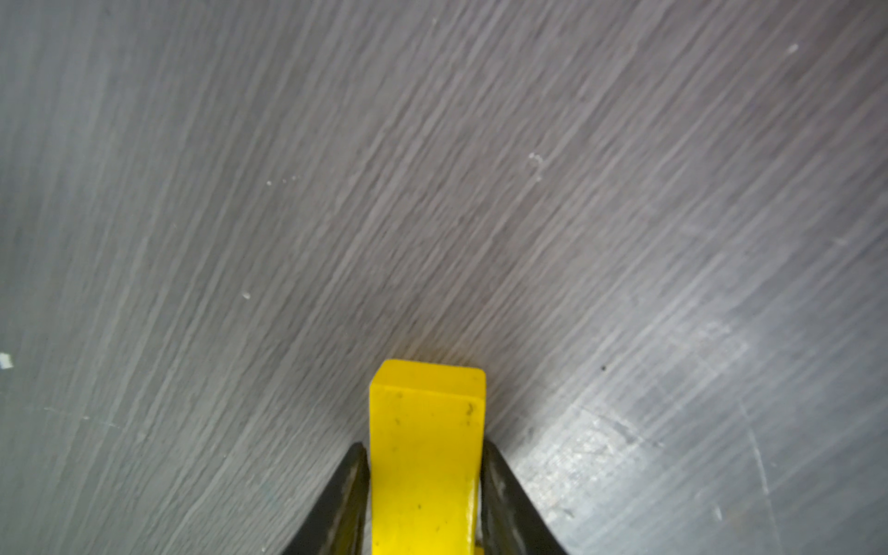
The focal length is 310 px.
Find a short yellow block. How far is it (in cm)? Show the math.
Pixel: (427, 399)
Edge pixels: (370, 457), (480, 457)
Size in pixels = 480 - 370 = 110 px
Real size ≈ 3.0 cm
Depth = focal length × real size / size in pixels = 310 × 3.0 / 110 = 8.5 cm
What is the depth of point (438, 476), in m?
0.08
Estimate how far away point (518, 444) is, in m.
0.09
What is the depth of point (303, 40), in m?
0.08
